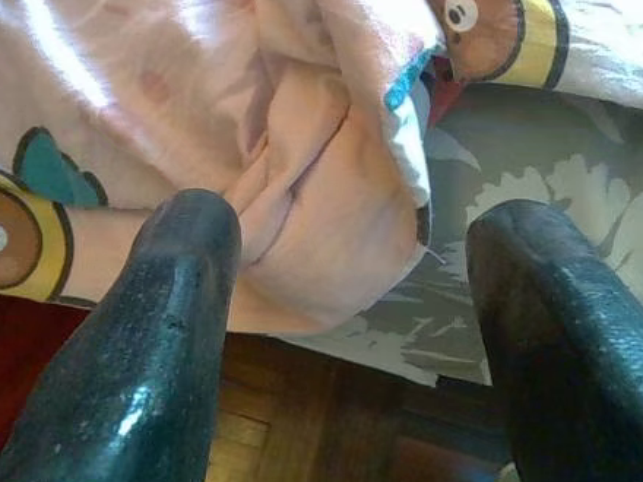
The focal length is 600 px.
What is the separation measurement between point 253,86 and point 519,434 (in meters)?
0.171

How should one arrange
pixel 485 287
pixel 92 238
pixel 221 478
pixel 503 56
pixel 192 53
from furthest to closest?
pixel 221 478 > pixel 92 238 > pixel 192 53 > pixel 503 56 > pixel 485 287

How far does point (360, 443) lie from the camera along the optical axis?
0.605m

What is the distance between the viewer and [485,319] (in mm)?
97

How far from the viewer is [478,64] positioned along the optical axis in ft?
0.634

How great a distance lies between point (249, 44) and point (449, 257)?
5.07 inches

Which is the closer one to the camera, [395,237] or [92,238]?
[395,237]

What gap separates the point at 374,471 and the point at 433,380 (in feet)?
0.701

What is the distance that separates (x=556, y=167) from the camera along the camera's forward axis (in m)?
0.237

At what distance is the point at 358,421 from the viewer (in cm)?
61.1

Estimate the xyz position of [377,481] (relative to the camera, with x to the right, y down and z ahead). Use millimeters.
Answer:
(54, 234, 593)

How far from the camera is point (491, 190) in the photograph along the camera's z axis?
0.244 m

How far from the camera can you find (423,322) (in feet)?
1.240

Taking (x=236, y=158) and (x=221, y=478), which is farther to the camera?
(x=221, y=478)

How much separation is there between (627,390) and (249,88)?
18.8 centimetres

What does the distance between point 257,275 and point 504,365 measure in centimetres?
15.2

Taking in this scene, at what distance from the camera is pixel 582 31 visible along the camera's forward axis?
0.190m

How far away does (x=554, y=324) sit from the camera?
2.73 inches

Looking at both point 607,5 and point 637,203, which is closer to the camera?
point 607,5

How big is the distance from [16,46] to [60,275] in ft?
0.343

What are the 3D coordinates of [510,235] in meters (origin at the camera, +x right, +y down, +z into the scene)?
(0.028, -0.001, 0.087)

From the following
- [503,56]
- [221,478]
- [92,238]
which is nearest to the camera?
[503,56]

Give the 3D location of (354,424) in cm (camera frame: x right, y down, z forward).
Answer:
(3.2, 18.5, 61.1)
